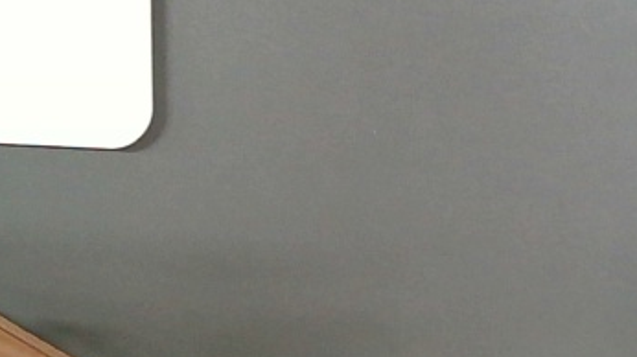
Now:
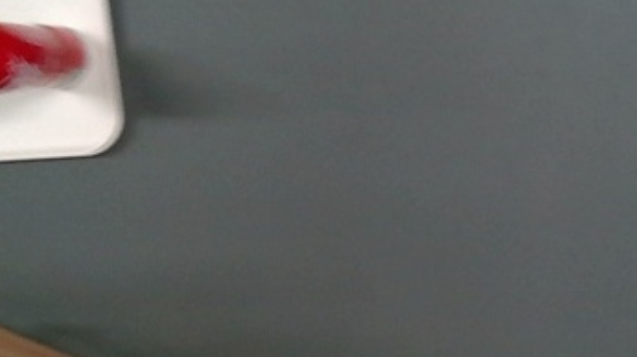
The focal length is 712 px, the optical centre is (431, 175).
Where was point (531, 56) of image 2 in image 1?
[597, 92]
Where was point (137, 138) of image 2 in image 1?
[170, 136]
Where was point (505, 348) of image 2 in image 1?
out of view
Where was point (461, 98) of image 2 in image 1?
[516, 130]
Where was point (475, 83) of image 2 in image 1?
[534, 116]
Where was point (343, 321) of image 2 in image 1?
[362, 354]
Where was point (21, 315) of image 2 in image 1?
[27, 307]
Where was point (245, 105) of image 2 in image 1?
[285, 113]
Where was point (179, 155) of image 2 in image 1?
[209, 158]
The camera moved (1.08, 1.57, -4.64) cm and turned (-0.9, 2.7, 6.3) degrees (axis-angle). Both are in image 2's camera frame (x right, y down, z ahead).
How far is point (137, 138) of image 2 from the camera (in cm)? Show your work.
In image 1: (170, 136)
Lens distortion: small
With the camera's turn undone = (170, 136) rotated by (0.9, -2.7, -6.3) degrees = (128, 155)
Parallax in y = 155 - 138 = 17 px
Pixels from centre = 155 - 175 = -20 px
Depth = (focal length × move down - pixels from centre × move ahead) / parallax = (712 × 1.57 - (-20) × (-4.64)) / 17 = (1117.84 - 92.8) / 17 = 1025.04 / 17 = 60.3 cm
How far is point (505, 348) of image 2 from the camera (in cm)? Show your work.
In image 1: out of view, so can't triangulate
Estimated depth ≈ 65.9 cm
